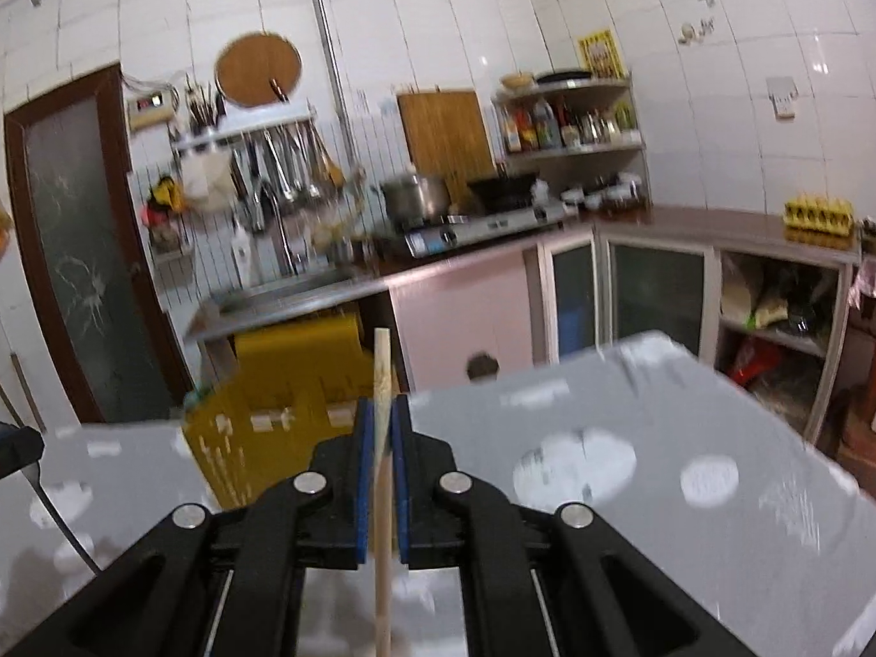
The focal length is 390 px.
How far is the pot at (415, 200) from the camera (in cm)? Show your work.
Physical span ≈ 23.0 cm
Opposite edges: (386, 205), (447, 189)
Span in the image = √((447 - 386)² + (205 - 189)²) = 63 px
Distance from the camera = focal length · physical span / span in the image = 390 · 23.0 / 63 = 142.4 cm
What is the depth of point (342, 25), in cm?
147.0
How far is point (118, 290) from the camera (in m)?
1.41
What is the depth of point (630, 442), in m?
0.29
